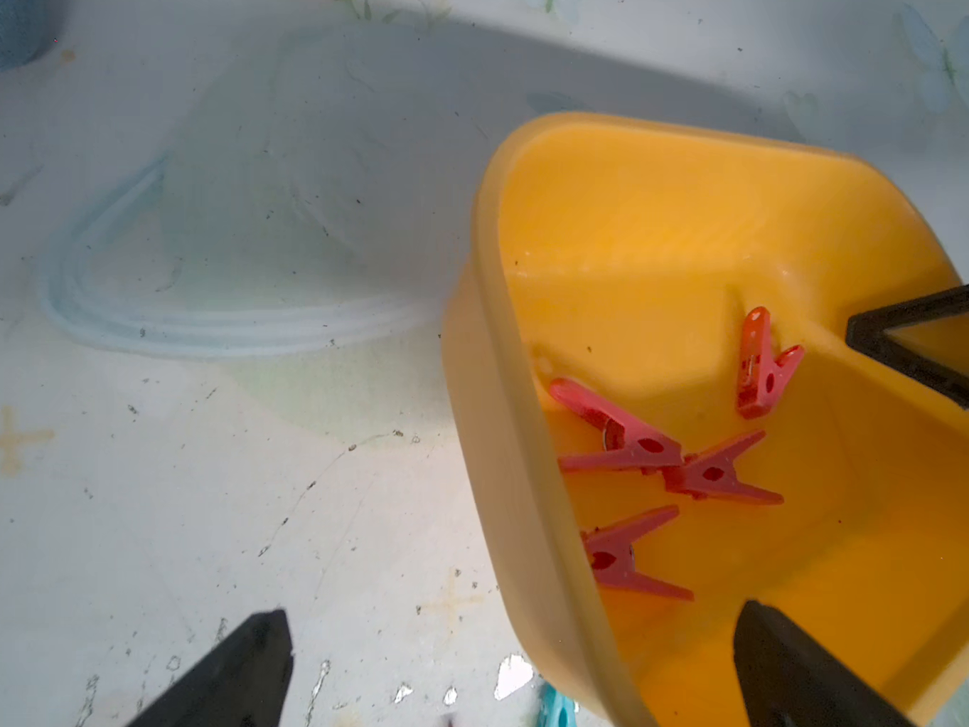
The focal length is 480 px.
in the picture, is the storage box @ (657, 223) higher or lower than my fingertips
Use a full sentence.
In the picture, the storage box @ (657, 223) appears higher than the fingertips.
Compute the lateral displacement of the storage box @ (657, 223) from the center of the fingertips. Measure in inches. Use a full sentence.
The side offset from the fingertips to the storage box @ (657, 223) works out to 2.3 inches right.
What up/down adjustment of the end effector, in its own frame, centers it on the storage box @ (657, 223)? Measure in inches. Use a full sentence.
The up/down move of the end effector in its own frame that lines it up with the storage box @ (657, 223) is 1.6 inches up.
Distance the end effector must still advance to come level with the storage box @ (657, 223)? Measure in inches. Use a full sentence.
The remaining forward travel before the fingers are even with the storage box @ (657, 223) is 5.1 inches.
